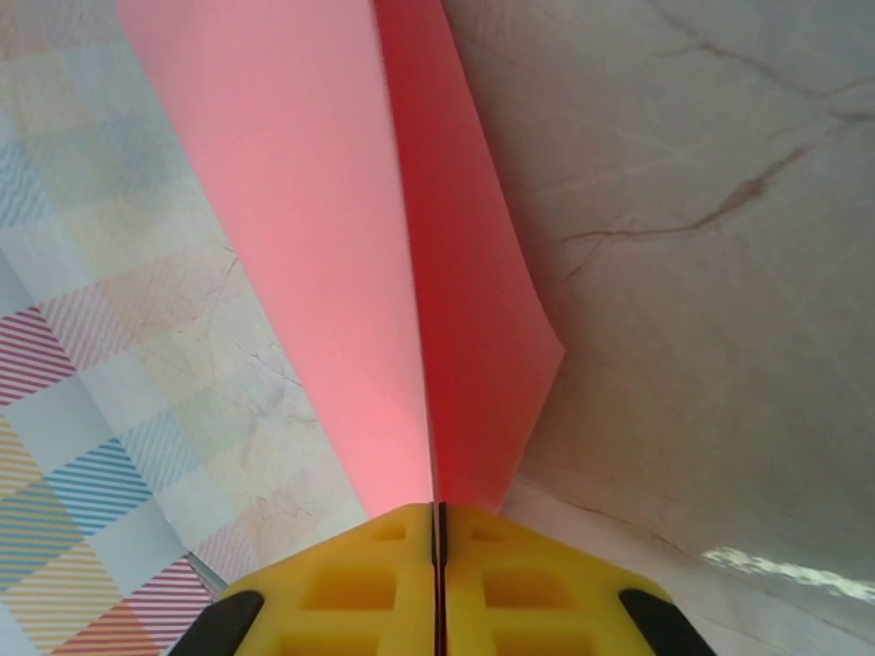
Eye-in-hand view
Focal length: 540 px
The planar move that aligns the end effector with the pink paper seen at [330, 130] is 2 cm to the left and 6 cm up.
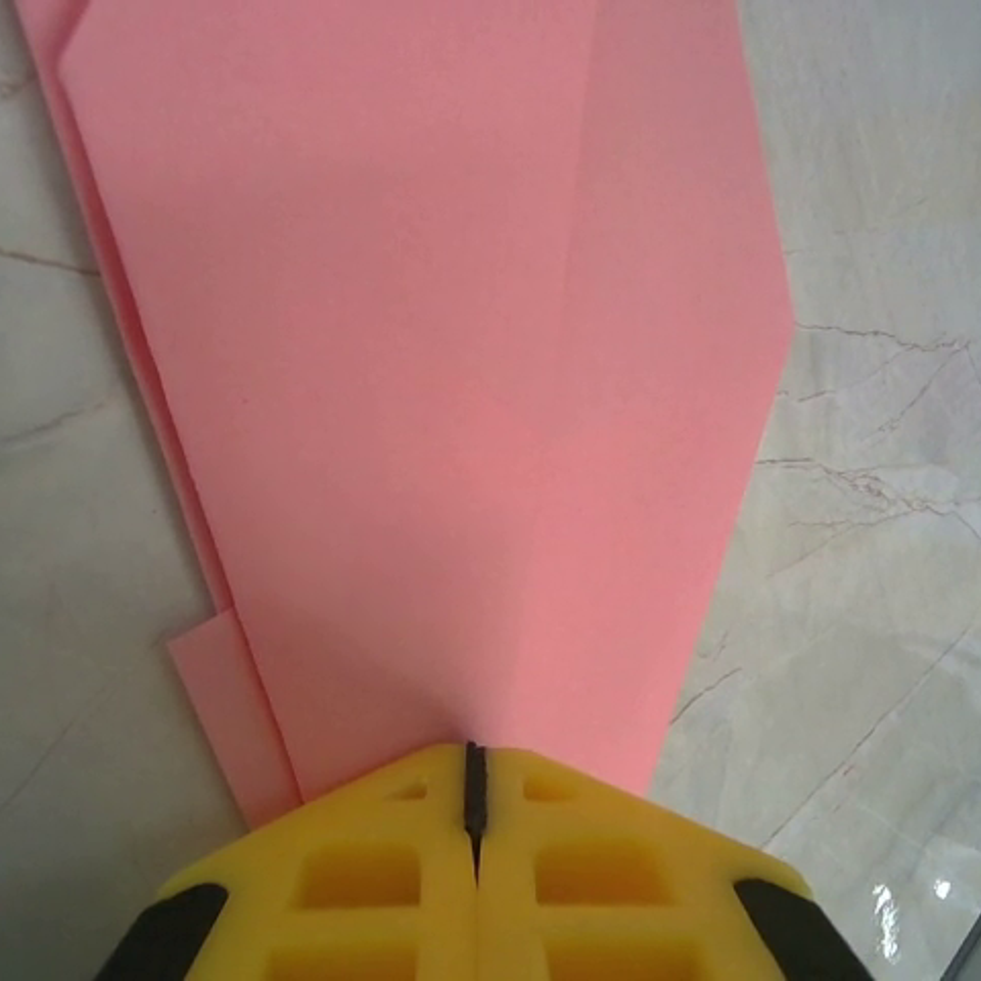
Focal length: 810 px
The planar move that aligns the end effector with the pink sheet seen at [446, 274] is 0 cm to the left and 6 cm up.
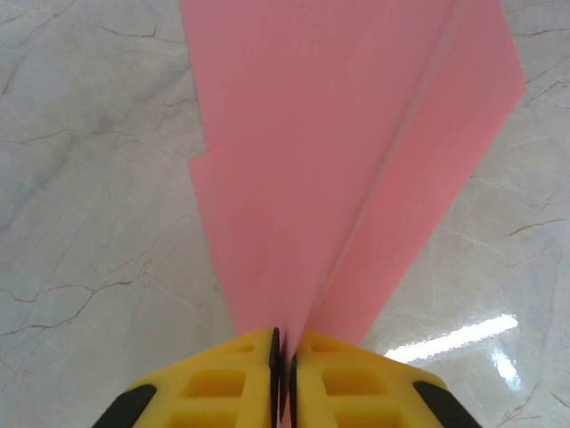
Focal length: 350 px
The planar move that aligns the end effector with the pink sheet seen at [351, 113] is 2 cm to the right and 5 cm up.
